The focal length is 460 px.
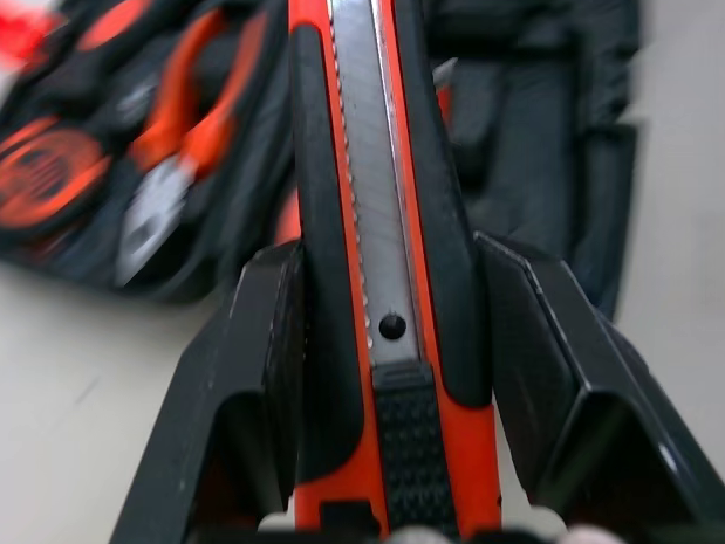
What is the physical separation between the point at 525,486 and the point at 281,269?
0.047m

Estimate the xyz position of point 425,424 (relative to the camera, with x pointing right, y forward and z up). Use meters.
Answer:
(0.010, 0.072, -0.024)

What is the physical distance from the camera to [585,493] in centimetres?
6.0

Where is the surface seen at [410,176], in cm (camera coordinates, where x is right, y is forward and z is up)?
(0.9, 8.8, 1.8)

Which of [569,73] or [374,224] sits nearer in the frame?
[374,224]

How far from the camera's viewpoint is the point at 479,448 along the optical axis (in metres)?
0.072

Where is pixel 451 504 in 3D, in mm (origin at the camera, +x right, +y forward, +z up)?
(13, 69, -35)

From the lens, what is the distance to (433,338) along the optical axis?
0.078 meters

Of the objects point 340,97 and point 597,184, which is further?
point 597,184

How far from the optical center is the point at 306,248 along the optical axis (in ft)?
0.274

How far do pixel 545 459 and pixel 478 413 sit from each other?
0.014 m

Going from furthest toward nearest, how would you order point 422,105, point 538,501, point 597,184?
point 597,184
point 422,105
point 538,501

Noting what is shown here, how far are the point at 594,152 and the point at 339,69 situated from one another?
13.9cm

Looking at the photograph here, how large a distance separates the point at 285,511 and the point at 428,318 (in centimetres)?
3.7

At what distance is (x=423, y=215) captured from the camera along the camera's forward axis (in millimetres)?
85

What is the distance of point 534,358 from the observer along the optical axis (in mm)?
62

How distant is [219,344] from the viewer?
6.1cm

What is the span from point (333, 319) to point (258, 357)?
0.073 ft

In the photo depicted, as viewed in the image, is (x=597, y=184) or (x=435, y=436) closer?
(x=435, y=436)

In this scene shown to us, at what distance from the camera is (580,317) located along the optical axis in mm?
60

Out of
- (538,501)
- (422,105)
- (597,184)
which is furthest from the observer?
(597,184)

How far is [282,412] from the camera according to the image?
0.203 feet

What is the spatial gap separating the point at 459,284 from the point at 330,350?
0.081 ft
